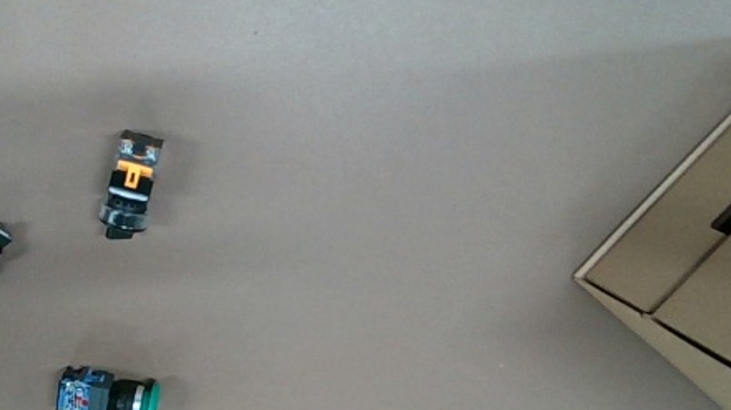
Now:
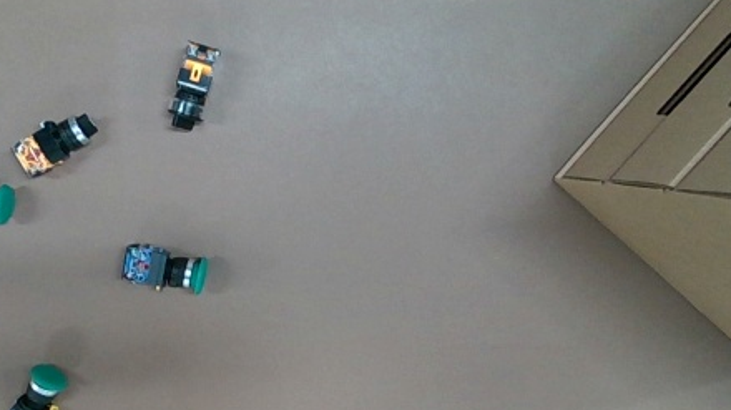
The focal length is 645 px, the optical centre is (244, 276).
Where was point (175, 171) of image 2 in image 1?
[113, 283]
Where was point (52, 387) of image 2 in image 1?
out of view
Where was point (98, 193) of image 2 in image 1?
[19, 311]
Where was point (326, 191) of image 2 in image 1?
[301, 299]
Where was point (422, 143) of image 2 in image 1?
[418, 240]
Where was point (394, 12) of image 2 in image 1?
[385, 82]
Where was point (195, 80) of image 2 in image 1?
[131, 186]
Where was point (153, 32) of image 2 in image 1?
[74, 114]
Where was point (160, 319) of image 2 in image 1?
out of view
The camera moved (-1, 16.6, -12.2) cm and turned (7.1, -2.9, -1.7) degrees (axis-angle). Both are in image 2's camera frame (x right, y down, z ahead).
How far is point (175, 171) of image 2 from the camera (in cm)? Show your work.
In image 1: (113, 283)
Lens distortion: small
Without the rotation = (113, 283) rotated by (-7.1, 2.9, 1.7) degrees = (144, 360)
Shift in y = 360 - 171 = 189 px
Pixels from centre = 360 - 276 = 84 px
Depth = (focal length * move down - pixels from centre * move ahead) / shift = (645 * 16.6 - 84 * (-12.2)) / 189 = (10707 - (-1024.8)) / 189 = 11731.8 / 189 = 62.1 cm
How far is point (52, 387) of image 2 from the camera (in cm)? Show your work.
In image 1: out of view, so can't triangulate
Estimated depth ≈ 63.7 cm
